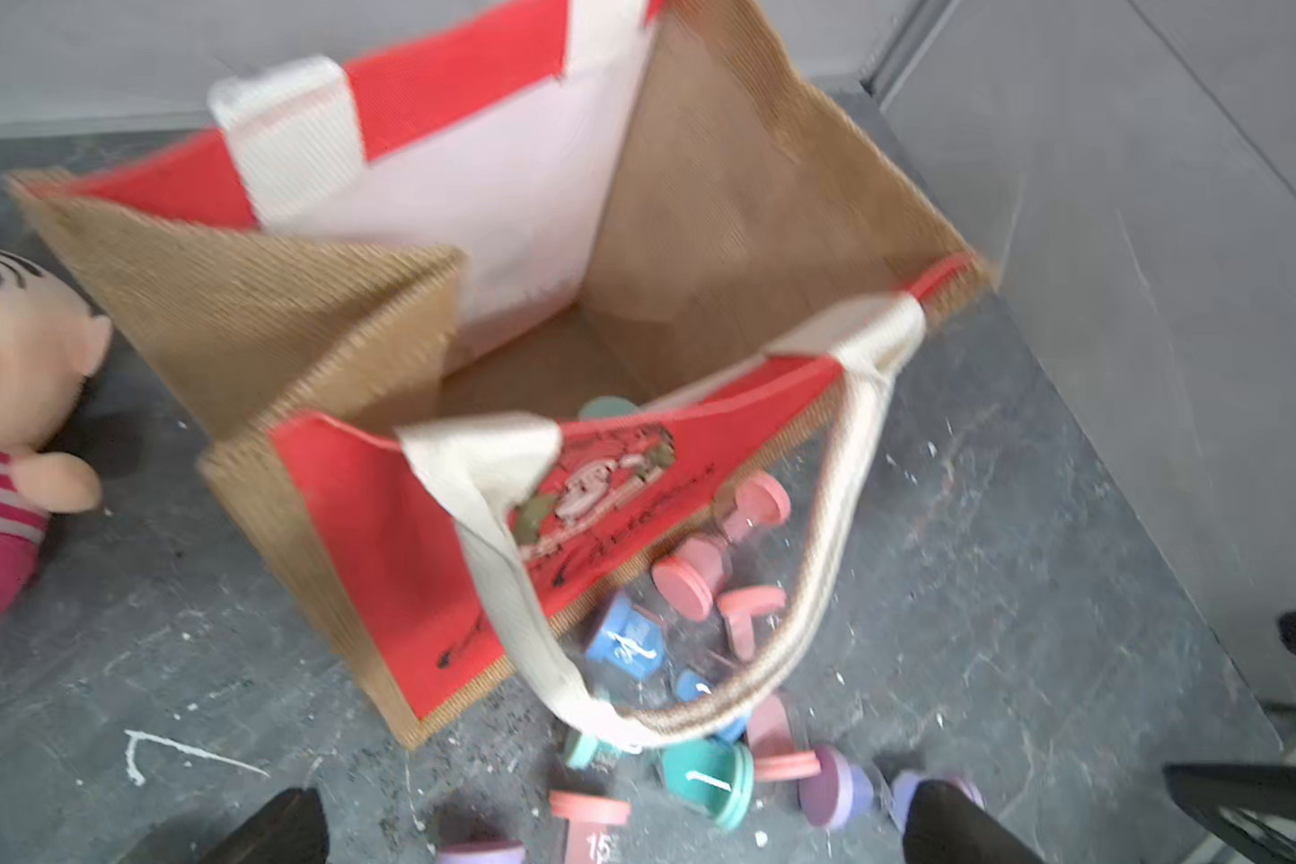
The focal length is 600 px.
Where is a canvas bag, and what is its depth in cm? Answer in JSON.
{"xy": [559, 207], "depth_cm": 31.5}
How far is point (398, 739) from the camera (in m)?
0.313
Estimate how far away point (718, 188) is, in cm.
27.9
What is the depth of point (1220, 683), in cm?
50.3
